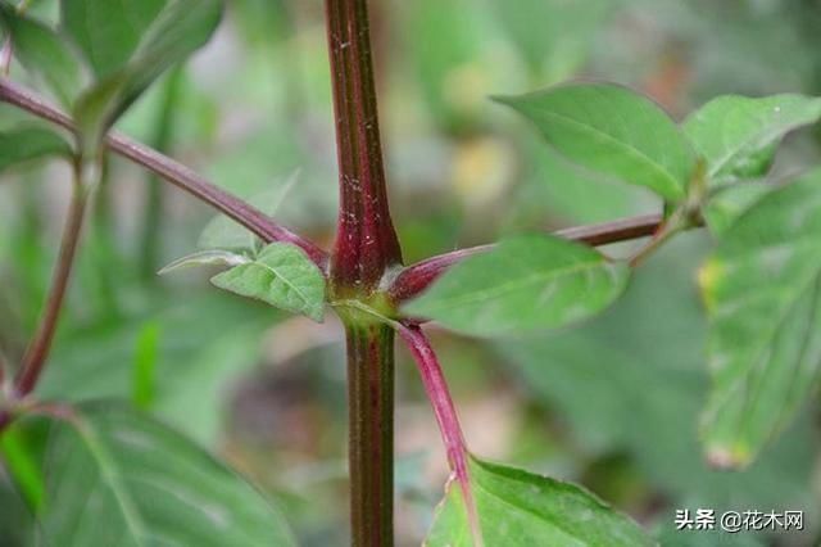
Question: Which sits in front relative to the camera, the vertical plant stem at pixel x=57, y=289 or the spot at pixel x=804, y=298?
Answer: spot at pixel x=804, y=298

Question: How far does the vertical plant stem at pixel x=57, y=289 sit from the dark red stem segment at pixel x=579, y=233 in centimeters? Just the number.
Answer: 9.0

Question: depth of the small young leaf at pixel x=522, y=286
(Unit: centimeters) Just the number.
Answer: 21.3

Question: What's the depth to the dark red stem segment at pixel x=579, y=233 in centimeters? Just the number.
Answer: 24.1

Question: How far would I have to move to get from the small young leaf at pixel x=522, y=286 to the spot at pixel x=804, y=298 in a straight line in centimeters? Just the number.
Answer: 3.2

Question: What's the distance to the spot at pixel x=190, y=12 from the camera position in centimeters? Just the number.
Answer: 25.3

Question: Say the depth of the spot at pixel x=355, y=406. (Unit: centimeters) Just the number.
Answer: 25.5

